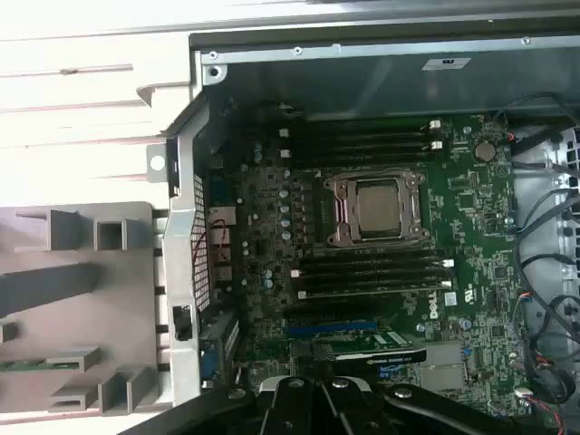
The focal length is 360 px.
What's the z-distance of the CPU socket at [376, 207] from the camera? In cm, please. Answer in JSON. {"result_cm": 35.2}
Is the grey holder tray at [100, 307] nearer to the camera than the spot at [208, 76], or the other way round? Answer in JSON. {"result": "spot at [208, 76]"}
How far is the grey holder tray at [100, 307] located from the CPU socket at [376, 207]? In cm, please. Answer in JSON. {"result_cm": 29.5}
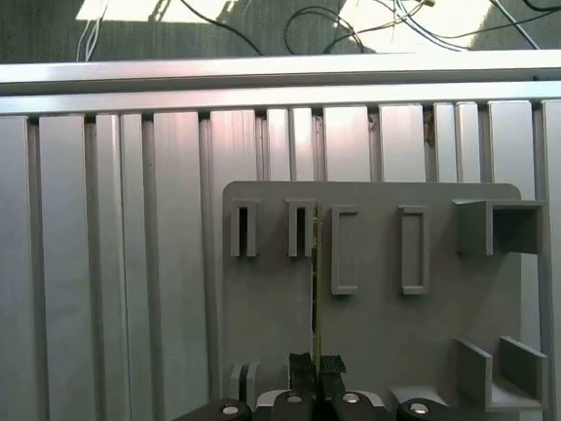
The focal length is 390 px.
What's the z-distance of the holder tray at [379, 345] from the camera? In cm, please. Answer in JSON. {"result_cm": 25.9}
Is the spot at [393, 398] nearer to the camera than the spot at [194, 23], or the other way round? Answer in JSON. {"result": "spot at [393, 398]"}
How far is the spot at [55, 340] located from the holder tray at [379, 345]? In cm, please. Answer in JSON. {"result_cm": 22.4}
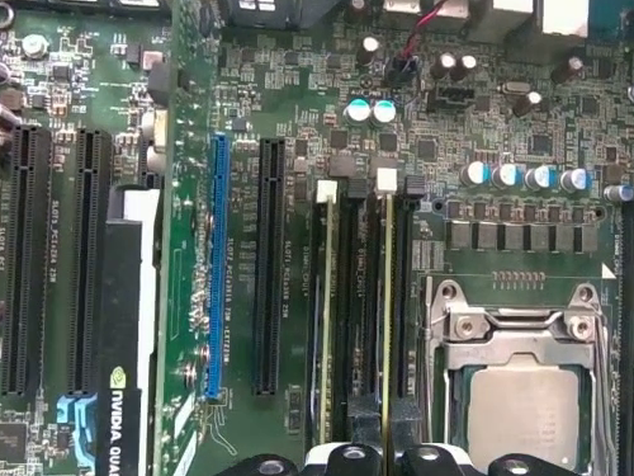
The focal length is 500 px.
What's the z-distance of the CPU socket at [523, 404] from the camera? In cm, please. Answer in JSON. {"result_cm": 18.3}
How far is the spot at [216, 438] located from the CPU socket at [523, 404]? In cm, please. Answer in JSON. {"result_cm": 11.3}
